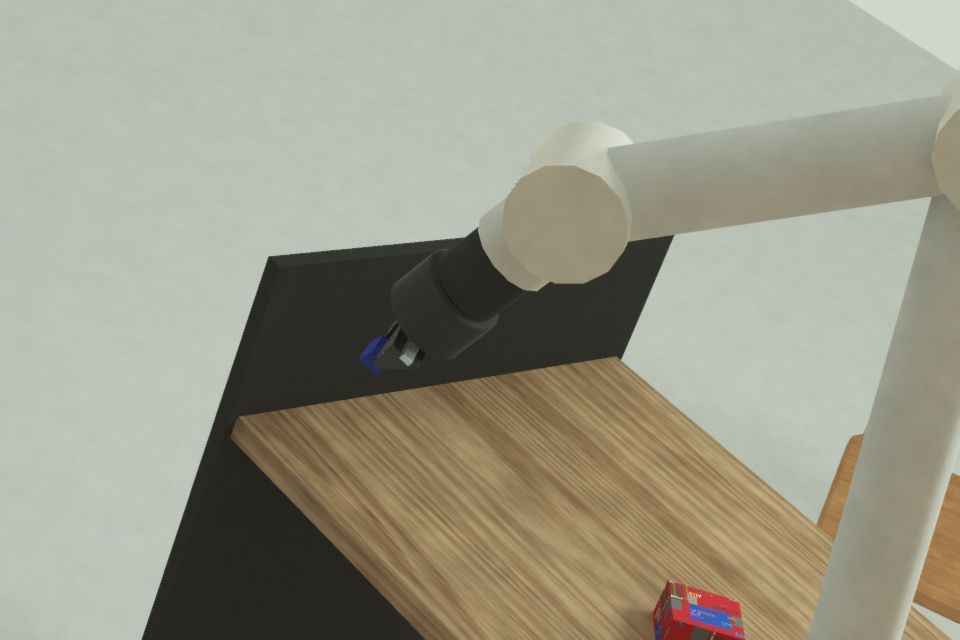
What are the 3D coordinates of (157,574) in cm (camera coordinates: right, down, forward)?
(-50.9, 40.2, 345.1)

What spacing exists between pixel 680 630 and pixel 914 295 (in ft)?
1.930

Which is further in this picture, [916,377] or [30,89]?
[30,89]

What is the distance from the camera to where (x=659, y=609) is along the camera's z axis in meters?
2.134

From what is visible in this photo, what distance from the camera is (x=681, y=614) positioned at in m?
2.090

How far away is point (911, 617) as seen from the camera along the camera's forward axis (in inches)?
91.11

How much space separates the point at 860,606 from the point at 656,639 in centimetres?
44.0

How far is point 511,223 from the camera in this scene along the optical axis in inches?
62.74

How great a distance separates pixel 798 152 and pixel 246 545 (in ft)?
3.232

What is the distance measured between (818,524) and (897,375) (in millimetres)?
1747

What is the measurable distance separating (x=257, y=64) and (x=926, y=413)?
3873 millimetres

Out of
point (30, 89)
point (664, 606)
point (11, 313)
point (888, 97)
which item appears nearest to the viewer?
point (664, 606)

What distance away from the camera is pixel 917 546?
1678 mm

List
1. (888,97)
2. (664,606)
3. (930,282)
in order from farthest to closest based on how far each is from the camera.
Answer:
(888,97) → (664,606) → (930,282)

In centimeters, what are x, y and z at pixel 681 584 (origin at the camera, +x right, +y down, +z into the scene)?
(19.7, 25.8, 213.6)

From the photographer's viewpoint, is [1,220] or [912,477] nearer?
[912,477]

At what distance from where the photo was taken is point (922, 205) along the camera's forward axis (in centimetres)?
603.5

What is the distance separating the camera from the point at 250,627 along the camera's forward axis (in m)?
2.435

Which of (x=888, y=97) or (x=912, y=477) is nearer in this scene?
(x=912, y=477)

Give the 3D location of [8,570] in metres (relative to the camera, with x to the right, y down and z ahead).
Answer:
(-0.719, 0.382, 3.336)

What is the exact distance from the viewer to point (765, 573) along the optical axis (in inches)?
90.23

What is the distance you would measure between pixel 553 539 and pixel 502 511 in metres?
0.060

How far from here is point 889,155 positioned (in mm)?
1546
